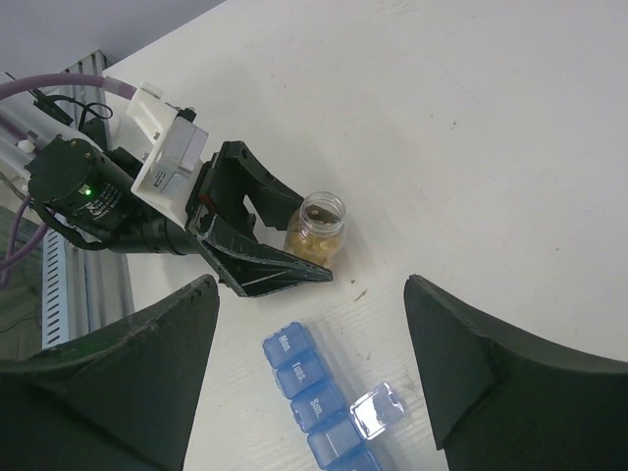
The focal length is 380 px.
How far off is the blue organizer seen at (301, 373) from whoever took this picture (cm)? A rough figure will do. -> Estimated at 32 cm.
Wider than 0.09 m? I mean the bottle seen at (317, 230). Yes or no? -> no
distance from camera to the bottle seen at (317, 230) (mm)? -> Maybe 316 mm.
